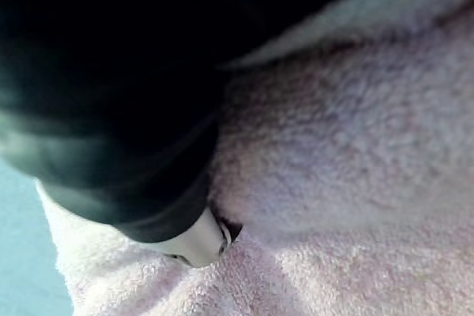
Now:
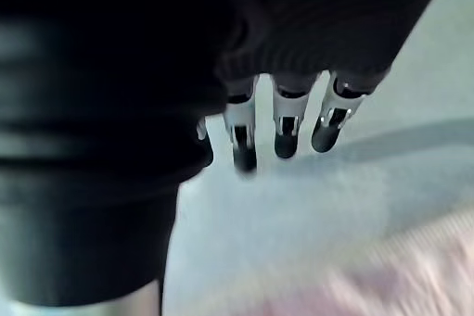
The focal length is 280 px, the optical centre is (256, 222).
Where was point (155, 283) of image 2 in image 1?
on the gripper
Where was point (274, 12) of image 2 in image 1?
moved
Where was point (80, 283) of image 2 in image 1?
on the gripper
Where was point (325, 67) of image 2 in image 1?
on the gripper
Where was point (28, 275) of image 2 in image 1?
moved
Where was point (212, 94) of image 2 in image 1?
on the gripper
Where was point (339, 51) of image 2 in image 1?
on the gripper
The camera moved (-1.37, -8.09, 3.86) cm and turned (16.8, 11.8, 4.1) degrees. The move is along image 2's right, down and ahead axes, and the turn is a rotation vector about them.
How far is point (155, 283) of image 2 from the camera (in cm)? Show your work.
In image 1: it moves with the camera, so can't triangulate
Depth by eye ~ 8.3 cm
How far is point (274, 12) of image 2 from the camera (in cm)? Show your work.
In image 1: it moved, so can't triangulate
Depth by eye ~ 6.4 cm
